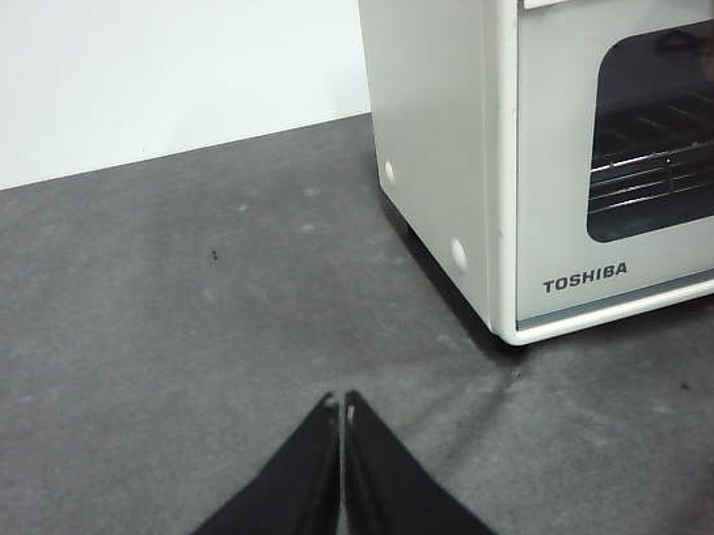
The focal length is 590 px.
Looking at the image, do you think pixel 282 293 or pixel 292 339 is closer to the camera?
pixel 292 339

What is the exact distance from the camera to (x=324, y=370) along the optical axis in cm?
33.0

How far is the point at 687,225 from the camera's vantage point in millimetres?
277

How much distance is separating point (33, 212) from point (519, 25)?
547 millimetres

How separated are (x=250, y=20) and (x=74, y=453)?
1.652 ft

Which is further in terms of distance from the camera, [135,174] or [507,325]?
[135,174]

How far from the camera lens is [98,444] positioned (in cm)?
30.4

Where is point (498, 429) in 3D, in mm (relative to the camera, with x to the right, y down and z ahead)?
(65, 75, 277)

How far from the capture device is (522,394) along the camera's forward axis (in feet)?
0.965

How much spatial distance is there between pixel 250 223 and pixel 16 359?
0.680ft

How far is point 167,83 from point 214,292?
342 mm

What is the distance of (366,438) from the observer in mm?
95

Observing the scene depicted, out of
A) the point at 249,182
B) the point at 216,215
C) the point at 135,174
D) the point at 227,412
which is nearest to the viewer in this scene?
the point at 227,412

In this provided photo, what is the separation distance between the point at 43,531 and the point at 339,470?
227 millimetres

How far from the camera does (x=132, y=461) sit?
11.44 inches

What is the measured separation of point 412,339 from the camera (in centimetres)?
34.3

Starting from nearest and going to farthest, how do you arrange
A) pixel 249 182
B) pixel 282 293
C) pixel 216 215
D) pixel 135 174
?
pixel 282 293
pixel 216 215
pixel 249 182
pixel 135 174

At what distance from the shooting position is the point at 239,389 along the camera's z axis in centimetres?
32.7

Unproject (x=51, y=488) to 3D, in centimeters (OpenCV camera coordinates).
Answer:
(-14.6, 10.6, 28.2)

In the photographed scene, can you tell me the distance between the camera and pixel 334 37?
67.8cm

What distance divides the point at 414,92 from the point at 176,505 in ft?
0.766

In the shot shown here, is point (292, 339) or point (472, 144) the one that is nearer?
point (472, 144)

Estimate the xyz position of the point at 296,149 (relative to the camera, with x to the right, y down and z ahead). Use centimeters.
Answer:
(-6.6, -13.0, 65.3)
